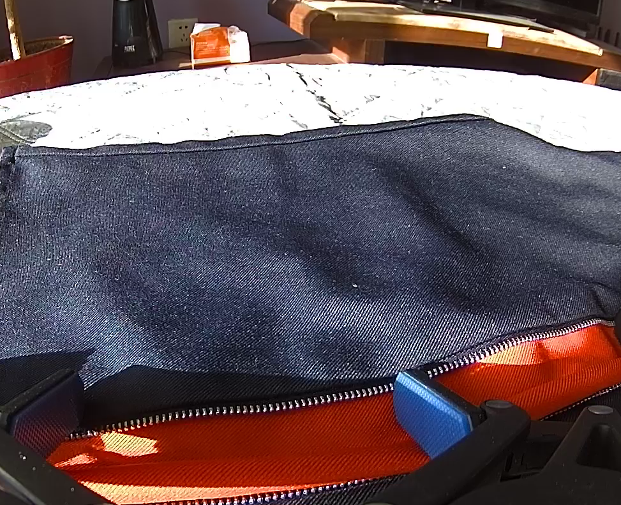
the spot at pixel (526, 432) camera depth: 3.4 inches
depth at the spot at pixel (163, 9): 44.0 inches
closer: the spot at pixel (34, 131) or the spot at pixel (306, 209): the spot at pixel (306, 209)
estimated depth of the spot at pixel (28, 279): 7.2 inches
